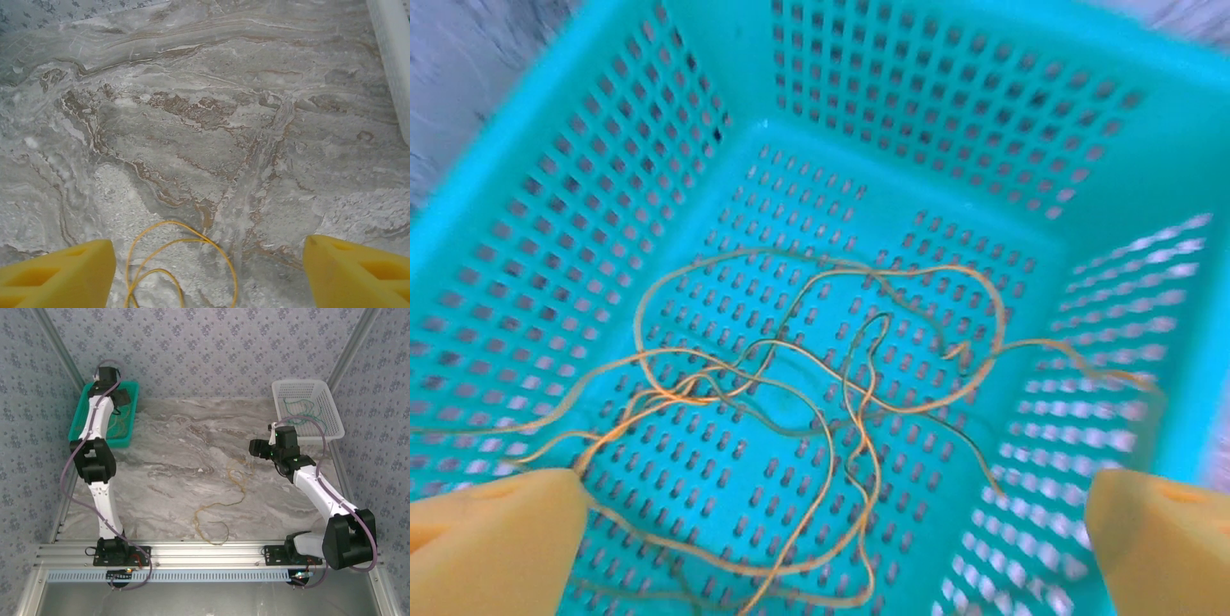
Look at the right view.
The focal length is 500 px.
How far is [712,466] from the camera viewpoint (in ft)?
0.81

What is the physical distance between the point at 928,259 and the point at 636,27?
17.2 cm

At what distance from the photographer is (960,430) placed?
241 millimetres

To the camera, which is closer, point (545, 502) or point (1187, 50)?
point (545, 502)

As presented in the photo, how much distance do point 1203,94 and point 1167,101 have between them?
0.01 m

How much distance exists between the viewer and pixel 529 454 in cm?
24.2

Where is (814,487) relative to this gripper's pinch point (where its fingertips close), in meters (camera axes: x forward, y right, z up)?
(0.146, -0.007, -0.050)

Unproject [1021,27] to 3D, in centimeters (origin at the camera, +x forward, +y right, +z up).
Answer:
(18.8, 7.4, 10.6)

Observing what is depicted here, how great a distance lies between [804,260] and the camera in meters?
0.27

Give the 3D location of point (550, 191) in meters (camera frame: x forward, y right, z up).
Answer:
(0.204, -0.113, 0.048)

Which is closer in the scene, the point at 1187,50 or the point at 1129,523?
the point at 1129,523

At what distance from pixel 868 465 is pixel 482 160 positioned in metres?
0.20

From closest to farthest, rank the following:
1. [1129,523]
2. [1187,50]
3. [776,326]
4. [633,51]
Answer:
1. [1129,523]
2. [1187,50]
3. [633,51]
4. [776,326]

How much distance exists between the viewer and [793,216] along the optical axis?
282mm

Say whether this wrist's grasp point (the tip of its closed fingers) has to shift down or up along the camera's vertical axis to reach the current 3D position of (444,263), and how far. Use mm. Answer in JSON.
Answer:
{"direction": "up", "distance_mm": 51}

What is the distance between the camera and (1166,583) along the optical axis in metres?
0.07

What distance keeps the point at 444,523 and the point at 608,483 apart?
7.47 inches

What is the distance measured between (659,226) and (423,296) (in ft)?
0.37

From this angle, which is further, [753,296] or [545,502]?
[753,296]

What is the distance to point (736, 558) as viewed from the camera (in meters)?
0.23

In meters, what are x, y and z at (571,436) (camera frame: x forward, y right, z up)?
(0.251, -0.128, -0.064)

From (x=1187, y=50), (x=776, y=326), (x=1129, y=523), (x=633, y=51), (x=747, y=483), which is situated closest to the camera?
(x=1129, y=523)

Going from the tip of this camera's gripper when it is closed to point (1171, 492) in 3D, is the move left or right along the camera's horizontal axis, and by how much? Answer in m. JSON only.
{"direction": "right", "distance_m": 0.053}

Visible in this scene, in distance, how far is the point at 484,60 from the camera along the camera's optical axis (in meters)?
0.21

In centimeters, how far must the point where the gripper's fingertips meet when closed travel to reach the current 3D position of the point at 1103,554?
4.9

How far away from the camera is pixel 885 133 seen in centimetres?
26.3

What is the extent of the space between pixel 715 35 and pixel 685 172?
6.9cm
